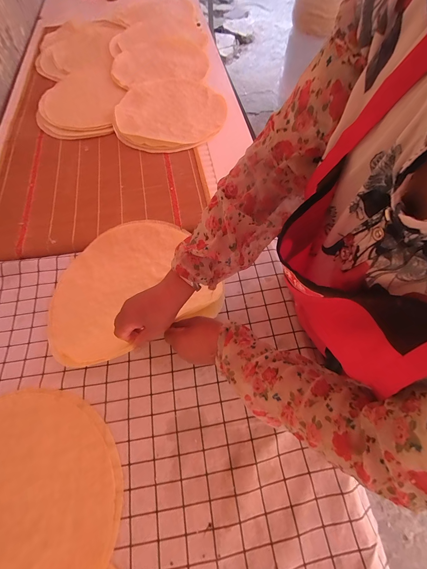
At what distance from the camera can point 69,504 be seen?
1.326 feet

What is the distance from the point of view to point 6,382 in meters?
0.49

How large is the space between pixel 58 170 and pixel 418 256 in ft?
2.90

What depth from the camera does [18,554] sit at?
1.240 ft

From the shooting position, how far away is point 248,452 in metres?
0.43

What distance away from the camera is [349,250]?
0.795 feet

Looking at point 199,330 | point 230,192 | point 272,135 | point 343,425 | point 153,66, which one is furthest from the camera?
point 153,66

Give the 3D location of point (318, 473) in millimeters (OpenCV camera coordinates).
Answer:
(172, 311, 420)

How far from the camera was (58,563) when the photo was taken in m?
0.37

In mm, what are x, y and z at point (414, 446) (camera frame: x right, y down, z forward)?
(155, 125, 197)

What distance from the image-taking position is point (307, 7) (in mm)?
1352

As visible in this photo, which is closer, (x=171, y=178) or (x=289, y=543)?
(x=289, y=543)

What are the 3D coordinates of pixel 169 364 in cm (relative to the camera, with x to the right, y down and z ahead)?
(-8.6, 15.7, 49.9)

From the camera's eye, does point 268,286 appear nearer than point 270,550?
No

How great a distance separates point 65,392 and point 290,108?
1.866ft

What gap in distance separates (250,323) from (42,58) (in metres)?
1.42

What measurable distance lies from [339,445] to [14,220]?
848mm

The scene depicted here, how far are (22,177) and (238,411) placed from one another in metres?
0.87

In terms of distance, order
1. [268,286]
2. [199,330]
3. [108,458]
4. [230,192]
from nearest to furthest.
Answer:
[230,192] < [199,330] < [108,458] < [268,286]

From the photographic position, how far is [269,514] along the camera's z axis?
39.5 cm

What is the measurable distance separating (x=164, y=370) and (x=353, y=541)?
1.280ft

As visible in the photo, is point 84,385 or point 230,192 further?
point 84,385

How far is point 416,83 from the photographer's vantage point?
166 mm
